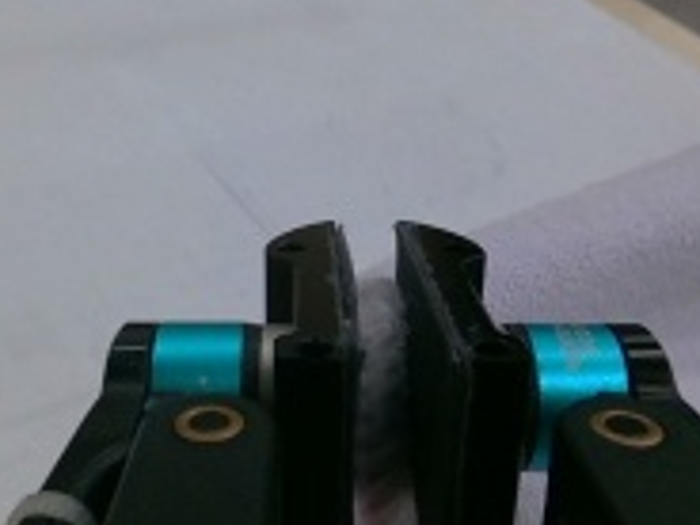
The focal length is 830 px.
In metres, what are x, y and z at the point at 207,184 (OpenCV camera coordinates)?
(-0.052, -0.028, 0.298)

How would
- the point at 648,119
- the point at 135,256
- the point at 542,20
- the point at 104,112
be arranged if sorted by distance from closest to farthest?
the point at 135,256 < the point at 104,112 < the point at 648,119 < the point at 542,20

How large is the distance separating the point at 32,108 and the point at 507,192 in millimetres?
192

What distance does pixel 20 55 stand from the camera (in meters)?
0.329

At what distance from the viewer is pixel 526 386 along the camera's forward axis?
8.0 cm

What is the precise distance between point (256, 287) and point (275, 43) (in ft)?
0.546

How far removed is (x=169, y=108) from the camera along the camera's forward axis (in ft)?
1.072

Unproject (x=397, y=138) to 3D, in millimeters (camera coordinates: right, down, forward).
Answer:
(19, -53, 355)

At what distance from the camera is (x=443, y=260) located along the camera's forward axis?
0.105 metres

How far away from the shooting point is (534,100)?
414 millimetres

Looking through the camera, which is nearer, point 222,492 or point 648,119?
point 222,492

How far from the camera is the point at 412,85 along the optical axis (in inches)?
15.46

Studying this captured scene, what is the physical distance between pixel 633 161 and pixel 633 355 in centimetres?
32.8

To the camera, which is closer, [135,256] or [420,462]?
[420,462]

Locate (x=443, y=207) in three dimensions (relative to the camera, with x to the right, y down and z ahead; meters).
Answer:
(0.035, -0.022, 0.325)

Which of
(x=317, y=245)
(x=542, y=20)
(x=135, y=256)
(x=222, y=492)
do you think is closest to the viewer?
(x=222, y=492)

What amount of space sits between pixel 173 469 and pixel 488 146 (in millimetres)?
320

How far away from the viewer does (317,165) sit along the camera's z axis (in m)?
0.324

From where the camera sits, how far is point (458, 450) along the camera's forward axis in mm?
81

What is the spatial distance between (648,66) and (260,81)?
0.243 metres

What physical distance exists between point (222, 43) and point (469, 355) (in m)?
0.323

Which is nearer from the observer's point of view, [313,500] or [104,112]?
[313,500]

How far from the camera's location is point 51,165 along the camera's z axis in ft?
0.925
